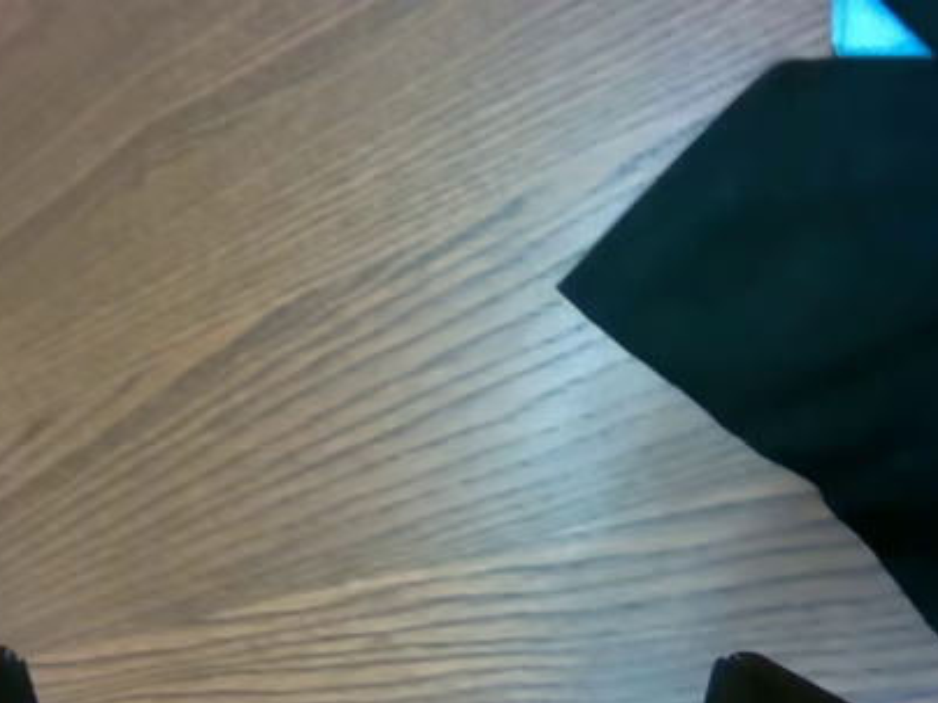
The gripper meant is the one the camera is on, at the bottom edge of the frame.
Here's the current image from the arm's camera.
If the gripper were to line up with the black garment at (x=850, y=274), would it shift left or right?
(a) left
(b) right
(b)
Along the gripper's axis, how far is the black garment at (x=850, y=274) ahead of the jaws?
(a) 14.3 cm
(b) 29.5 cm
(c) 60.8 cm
(a)
